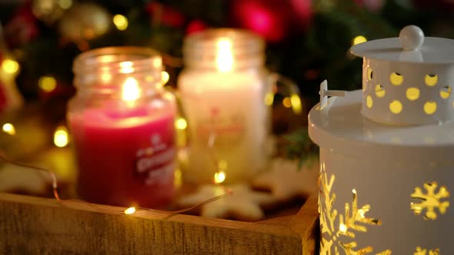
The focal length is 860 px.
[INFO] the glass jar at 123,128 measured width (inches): 3
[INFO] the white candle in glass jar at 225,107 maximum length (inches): 5
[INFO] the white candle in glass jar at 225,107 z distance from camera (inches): 29
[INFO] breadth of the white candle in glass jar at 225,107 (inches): 3
